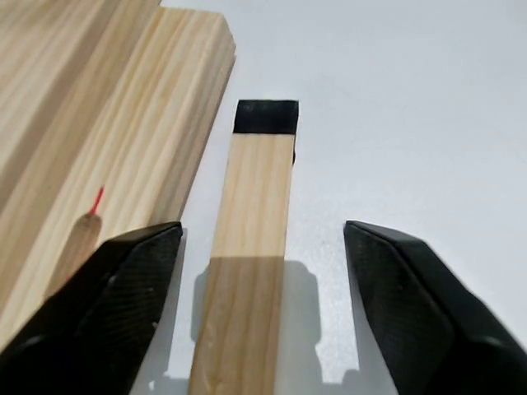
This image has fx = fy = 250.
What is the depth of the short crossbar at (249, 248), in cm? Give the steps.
Actual size ≈ 2.7 cm
Endpoints: (212, 244), (284, 252)
Apparent size = sqrt((284 - 212)^2 + (252 - 244)^2) = 72 px
Depth = focal length * actual size / apparent size = 250 * 2.7 / 72 = 9.4 cm
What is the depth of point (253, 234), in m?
0.093
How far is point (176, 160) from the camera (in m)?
0.102
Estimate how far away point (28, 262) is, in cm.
8.8
